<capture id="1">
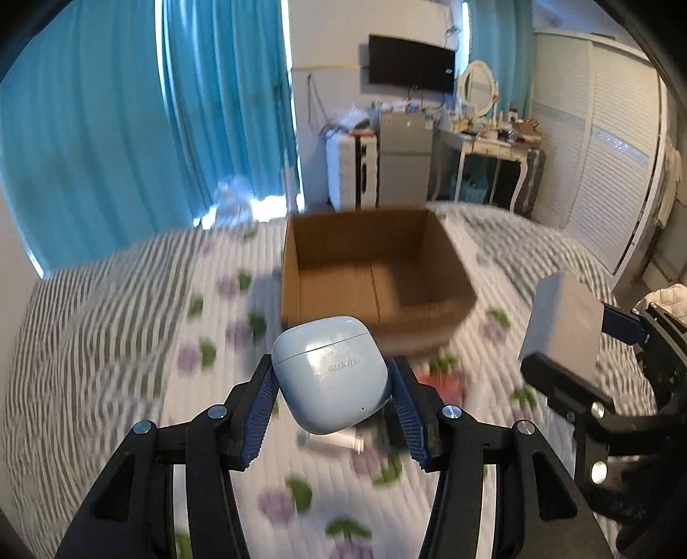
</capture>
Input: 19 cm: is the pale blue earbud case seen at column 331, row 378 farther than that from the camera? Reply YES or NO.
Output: NO
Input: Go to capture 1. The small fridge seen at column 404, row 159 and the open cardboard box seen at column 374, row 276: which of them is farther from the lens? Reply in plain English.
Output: Of the small fridge seen at column 404, row 159 and the open cardboard box seen at column 374, row 276, the one farther from the camera is the small fridge.
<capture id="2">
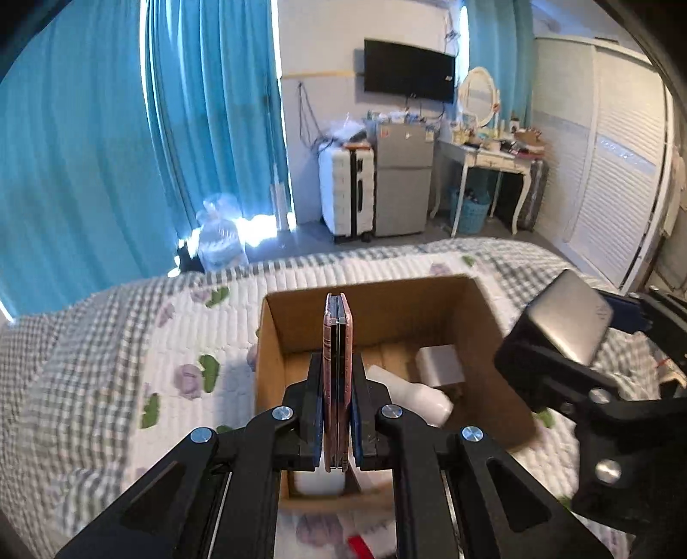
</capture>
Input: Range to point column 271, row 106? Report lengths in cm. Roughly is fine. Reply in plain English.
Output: Looking through the camera, point column 271, row 106 is about 148 cm away.
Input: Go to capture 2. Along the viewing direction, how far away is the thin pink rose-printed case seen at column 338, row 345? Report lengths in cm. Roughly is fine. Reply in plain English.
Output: The depth of the thin pink rose-printed case seen at column 338, row 345 is 9 cm.
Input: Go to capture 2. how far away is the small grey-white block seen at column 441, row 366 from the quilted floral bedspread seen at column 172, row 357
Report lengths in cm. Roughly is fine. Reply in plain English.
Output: The small grey-white block seen at column 441, row 366 lies at a distance from the quilted floral bedspread seen at column 172, row 357 of about 33 cm.
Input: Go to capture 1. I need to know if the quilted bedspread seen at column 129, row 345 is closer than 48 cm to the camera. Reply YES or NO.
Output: YES
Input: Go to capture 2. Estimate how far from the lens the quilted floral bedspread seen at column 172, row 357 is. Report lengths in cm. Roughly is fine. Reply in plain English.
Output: From where the picture was taken, the quilted floral bedspread seen at column 172, row 357 is about 29 cm away.
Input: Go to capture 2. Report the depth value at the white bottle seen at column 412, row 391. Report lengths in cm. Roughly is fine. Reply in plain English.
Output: The white bottle seen at column 412, row 391 sits 24 cm from the camera.
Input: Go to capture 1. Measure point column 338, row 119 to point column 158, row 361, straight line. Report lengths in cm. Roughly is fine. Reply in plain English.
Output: The vector from point column 338, row 119 to point column 158, row 361 has a length of 183 cm.
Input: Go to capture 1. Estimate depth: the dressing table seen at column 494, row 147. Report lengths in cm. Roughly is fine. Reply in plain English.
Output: The dressing table seen at column 494, row 147 appears at a camera distance of 149 cm.
